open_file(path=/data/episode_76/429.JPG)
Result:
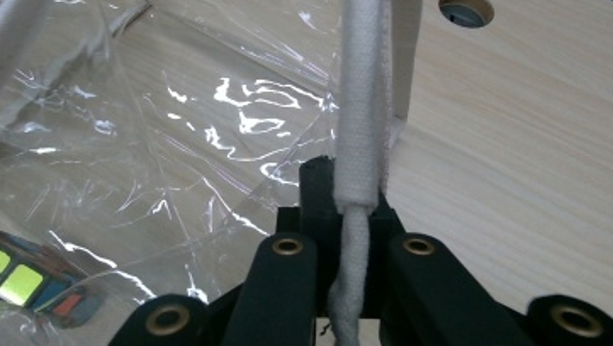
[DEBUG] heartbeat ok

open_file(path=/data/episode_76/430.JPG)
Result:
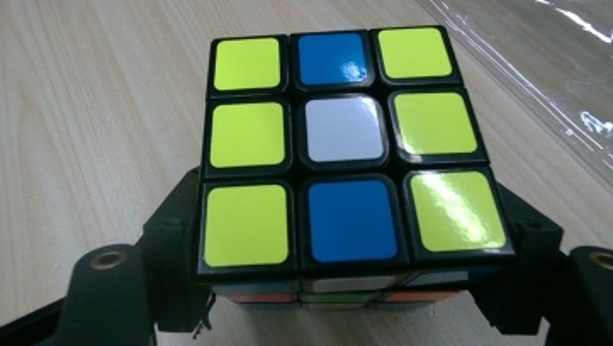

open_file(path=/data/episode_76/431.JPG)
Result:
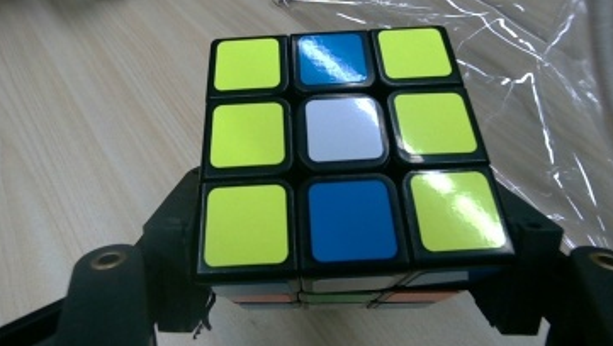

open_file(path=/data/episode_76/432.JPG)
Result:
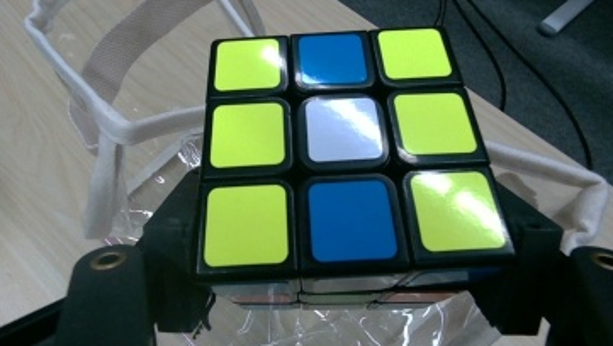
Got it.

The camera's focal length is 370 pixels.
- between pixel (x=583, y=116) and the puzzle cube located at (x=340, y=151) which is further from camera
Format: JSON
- {"result": "pixel (x=583, y=116)"}
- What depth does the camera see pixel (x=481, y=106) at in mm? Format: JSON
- {"result_mm": 390}
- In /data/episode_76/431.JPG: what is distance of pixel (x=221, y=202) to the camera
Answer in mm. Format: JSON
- {"result_mm": 70}
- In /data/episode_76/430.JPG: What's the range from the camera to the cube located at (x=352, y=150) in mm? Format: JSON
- {"result_mm": 73}
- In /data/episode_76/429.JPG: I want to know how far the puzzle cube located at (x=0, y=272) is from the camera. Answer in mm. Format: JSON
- {"result_mm": 166}
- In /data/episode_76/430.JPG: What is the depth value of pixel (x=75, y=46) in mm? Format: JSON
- {"result_mm": 160}
